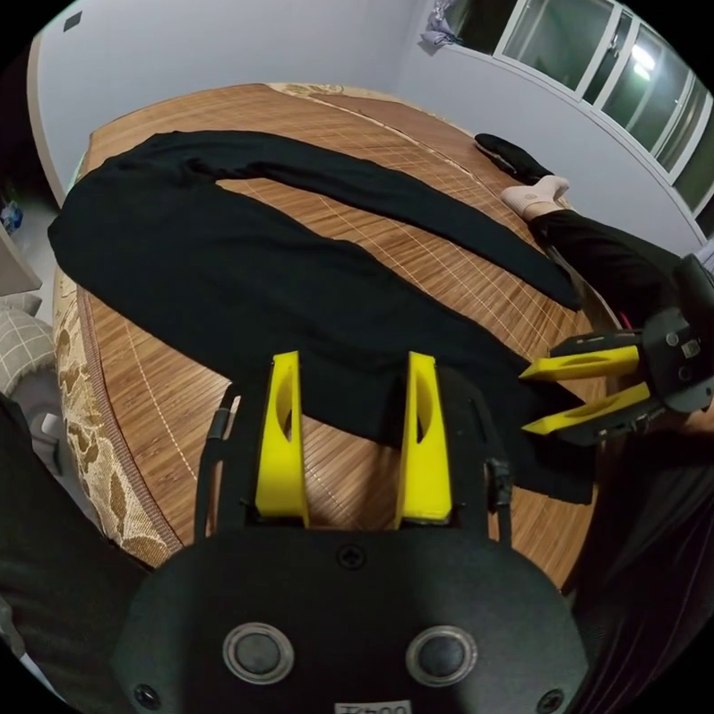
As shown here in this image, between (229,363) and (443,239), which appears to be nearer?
(229,363)

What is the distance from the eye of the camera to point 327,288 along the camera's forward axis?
0.276m

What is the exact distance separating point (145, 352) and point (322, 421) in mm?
186

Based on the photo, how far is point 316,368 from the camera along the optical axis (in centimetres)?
23.2

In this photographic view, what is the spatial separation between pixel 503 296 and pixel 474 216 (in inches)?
8.61

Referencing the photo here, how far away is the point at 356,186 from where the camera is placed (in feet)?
1.281

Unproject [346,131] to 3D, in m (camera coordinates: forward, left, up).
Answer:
(0.566, 0.026, 0.661)

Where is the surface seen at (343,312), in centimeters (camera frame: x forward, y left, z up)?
(26.8, 1.4, 4.8)

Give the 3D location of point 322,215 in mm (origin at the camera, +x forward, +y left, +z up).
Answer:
(346, 52, 214)

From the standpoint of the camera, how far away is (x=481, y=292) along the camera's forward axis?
357 mm

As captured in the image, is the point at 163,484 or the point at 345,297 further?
the point at 345,297

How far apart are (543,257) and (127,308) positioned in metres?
0.752

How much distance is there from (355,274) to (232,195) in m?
0.240

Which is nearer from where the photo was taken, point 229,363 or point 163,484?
point 163,484

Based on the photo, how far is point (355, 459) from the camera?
0.676 ft

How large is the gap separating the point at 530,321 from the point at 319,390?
14.42 inches

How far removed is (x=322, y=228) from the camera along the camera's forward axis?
332 millimetres

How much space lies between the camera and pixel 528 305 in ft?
1.255

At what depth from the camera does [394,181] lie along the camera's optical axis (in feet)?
1.447

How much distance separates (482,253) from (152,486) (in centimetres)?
55.2

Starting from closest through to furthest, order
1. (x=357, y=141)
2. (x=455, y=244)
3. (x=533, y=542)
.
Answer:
(x=533, y=542)
(x=455, y=244)
(x=357, y=141)

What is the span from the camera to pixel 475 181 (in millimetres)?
596

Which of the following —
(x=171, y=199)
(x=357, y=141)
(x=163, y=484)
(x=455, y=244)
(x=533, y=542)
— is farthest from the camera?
(x=357, y=141)
